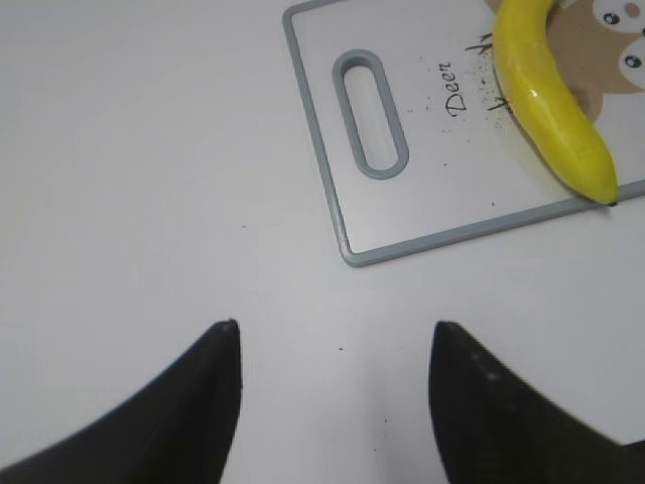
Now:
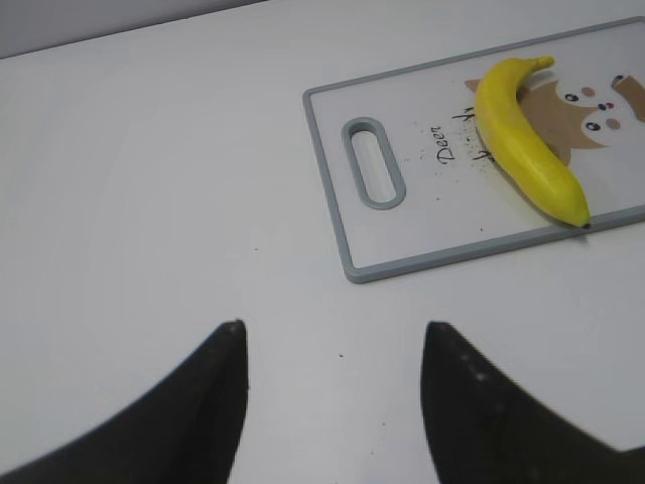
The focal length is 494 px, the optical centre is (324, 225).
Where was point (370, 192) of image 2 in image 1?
[368, 155]
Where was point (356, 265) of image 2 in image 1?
[354, 250]
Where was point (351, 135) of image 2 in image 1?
[343, 74]
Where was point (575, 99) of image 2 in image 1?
[616, 21]
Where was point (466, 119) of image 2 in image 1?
[481, 51]
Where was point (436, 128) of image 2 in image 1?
[446, 65]
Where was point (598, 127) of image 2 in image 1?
[638, 63]
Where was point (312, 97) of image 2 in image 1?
[295, 17]
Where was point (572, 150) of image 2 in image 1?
[605, 96]
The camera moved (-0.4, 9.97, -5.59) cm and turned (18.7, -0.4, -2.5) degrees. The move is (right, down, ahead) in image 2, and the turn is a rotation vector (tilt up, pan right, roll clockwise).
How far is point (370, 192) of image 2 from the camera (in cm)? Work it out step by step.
Same point in image 1: (368, 155)
Lens distortion: small
Without the rotation = (368, 155) rotated by (-18.7, 0.4, 2.5) degrees = (371, 320)
Parallax in y = 320 - 192 = 128 px
Pixels from centre = 320 - 225 = 95 px
Depth = (focal length * move down - pixels from centre * move ahead) / parallax = (494 * 9.97 - 95 * (-5.59)) / 128 = (4925.18 - (-531.05)) / 128 = 5456.23 / 128 = 42.6 cm
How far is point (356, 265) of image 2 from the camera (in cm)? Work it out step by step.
Same point in image 1: (354, 250)
Lens distortion: small
Without the rotation = (354, 250) rotated by (-18.7, 0.4, 2.5) degrees = (355, 422)
Parallax in y = 422 - 265 = 157 px
Pixels from centre = 422 - 225 = 197 px
Depth = (focal length * move down - pixels from centre * move ahead) / parallax = (494 * 9.97 - 197 * (-5.59)) / 157 = (4925.18 - (-1101.23)) / 157 = 6026.41 / 157 = 38.4 cm
